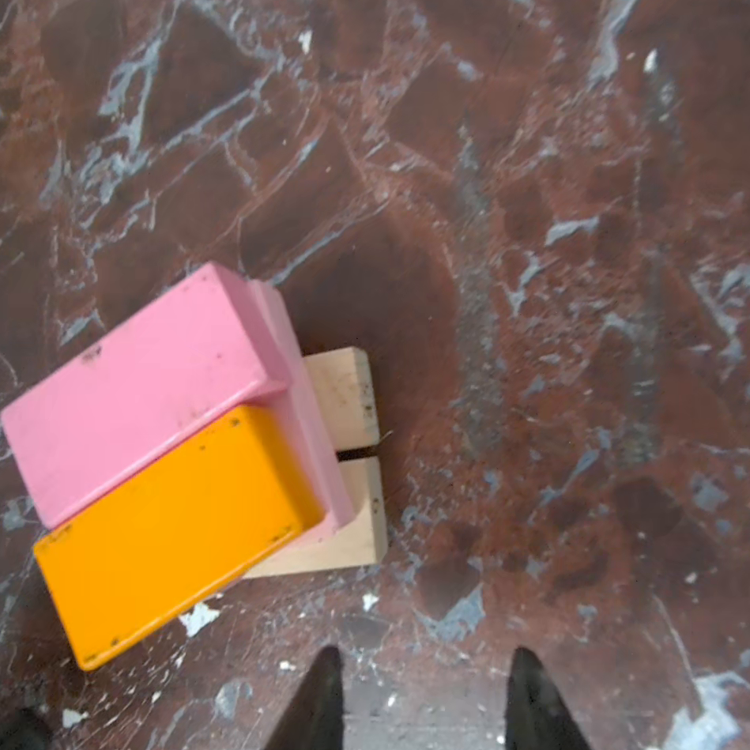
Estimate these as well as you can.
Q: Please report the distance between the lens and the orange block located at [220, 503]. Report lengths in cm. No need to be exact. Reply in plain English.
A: Measured from the camera, the orange block located at [220, 503] is 11 centimeters away.
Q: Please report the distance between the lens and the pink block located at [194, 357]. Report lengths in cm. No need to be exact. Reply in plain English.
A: Measured from the camera, the pink block located at [194, 357] is 11 centimeters away.
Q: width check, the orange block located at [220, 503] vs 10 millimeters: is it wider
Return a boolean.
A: True
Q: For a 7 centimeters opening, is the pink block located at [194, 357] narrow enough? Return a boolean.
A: True
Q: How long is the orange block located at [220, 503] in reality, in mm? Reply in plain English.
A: Judging from the image, the orange block located at [220, 503] is about 60 millimeters long.
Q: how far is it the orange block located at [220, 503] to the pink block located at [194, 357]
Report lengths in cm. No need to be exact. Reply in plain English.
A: The distance separating the orange block located at [220, 503] and the pink block located at [194, 357] is roughly 3 centimeters.
